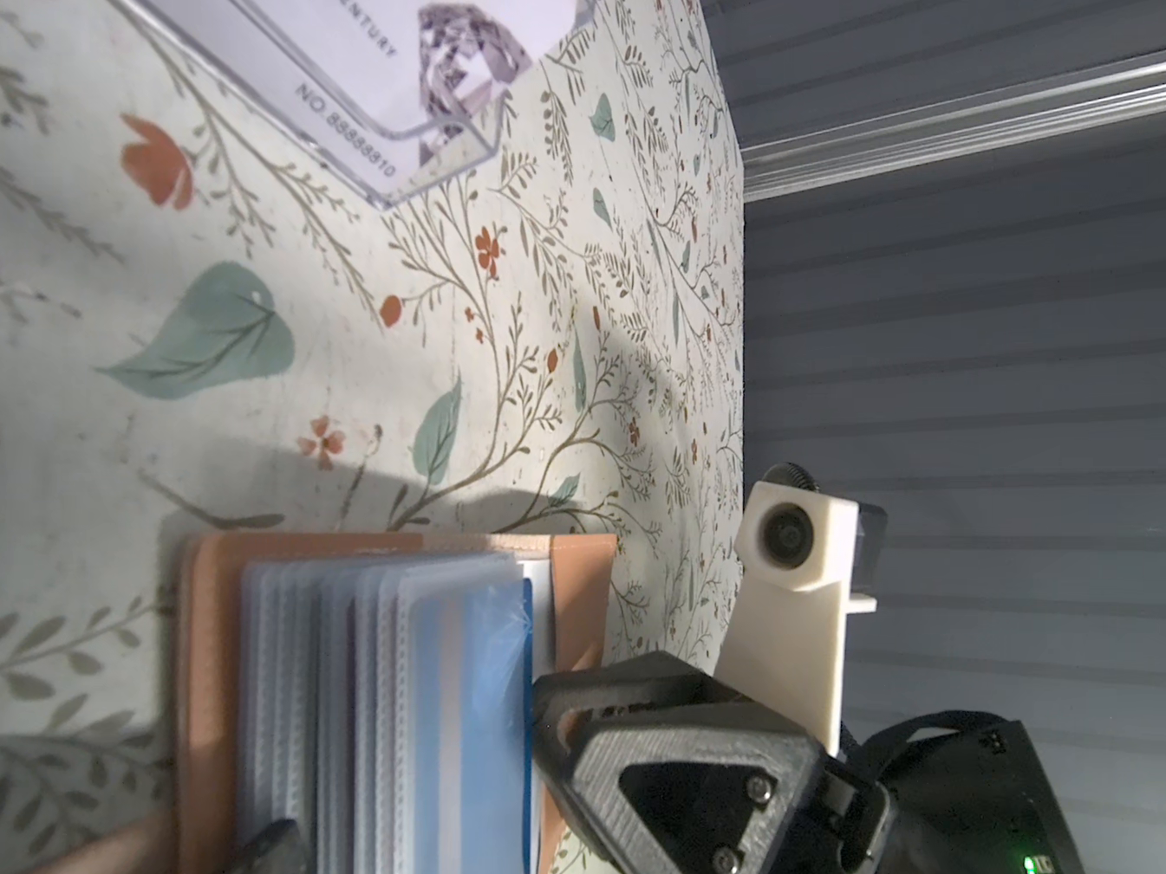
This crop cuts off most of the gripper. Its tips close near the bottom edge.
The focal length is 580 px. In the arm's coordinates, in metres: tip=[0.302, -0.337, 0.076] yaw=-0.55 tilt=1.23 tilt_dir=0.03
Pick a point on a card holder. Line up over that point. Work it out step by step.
Card holder: pixel (200, 681)
Where the gripper would land: (430, 824)
Gap right in the picture ≈ -0.026 m
Gap up in the picture ≈ 0.027 m
Picture right, in the arm's axes = (cos(yaw), sin(yaw)) = (cos(-0.55), sin(-0.55)) = (0.853, -0.523)
Picture up, in the arm's axes = (-sin(yaw), cos(yaw)) = (0.523, 0.853)
Move = gap right × picture right + gap up × picture up = -0.026 × (0.853, -0.523) + 0.027 × (0.523, 0.853) = (-0.008, 0.037) m
New position = tip + move = (0.302, -0.337) + (-0.008, 0.037) = (0.294, -0.300) m
Distance to move = √((-0.008)² + 0.037²) = 0.038 m
Lined up to begin with (within 0.02 m)? 0.038 ≥ 0.02, so no
